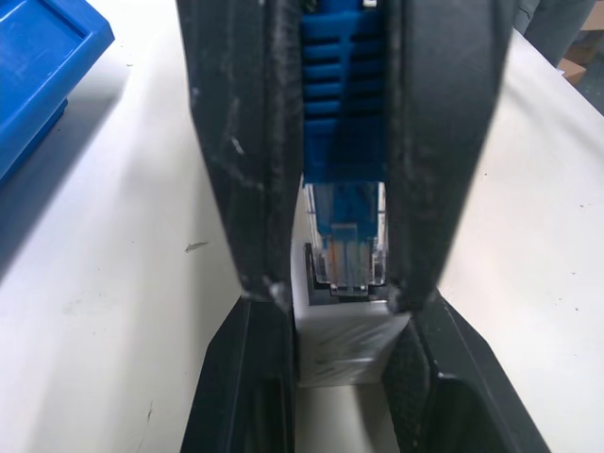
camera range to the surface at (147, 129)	15.2 centimeters.
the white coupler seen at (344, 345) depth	7.2 centimeters.
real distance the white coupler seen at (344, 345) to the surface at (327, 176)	3.5 centimeters.
